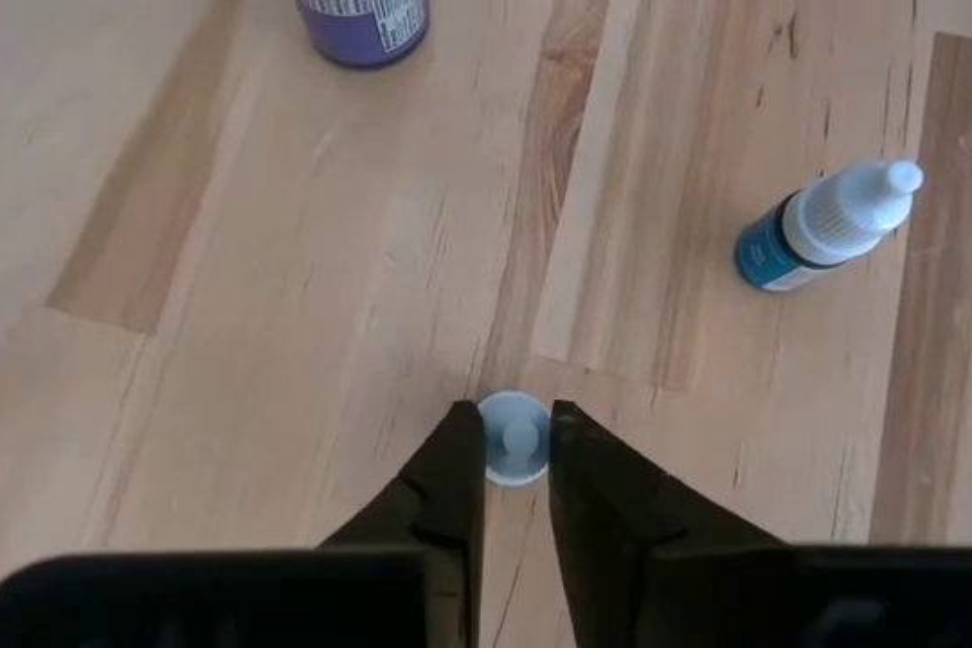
> Estimate depth: the small bottle near x=832, y=222.
11.4cm
> how wide is the small bottle near x=832, y=222, more than 3cm? Reply YES or NO.
NO
> What is the longest dimension of the small bottle near x=832, y=222?
4.4cm
